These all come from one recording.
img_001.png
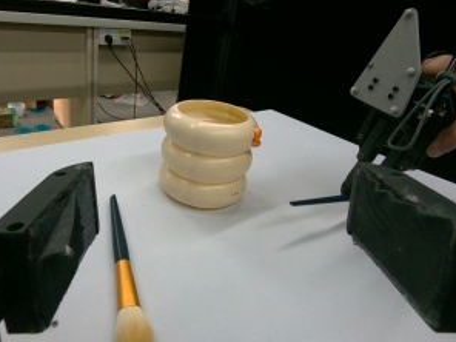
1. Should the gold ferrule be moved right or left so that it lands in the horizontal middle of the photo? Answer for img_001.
Right
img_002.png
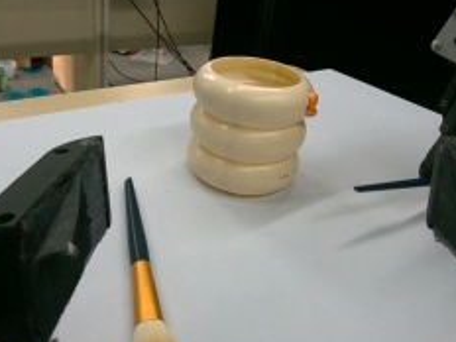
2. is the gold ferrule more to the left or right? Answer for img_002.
Left
